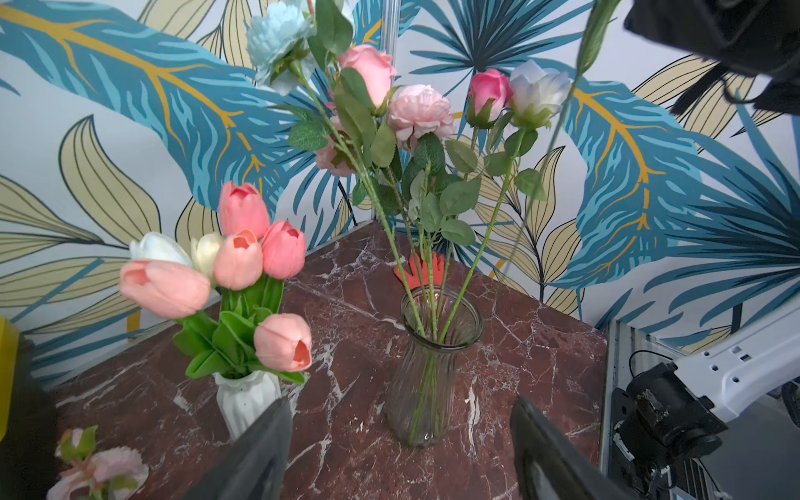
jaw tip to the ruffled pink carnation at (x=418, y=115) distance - 264 mm
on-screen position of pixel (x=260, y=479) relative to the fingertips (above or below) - below
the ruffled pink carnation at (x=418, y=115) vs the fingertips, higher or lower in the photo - higher
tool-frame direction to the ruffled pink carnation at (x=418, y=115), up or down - up
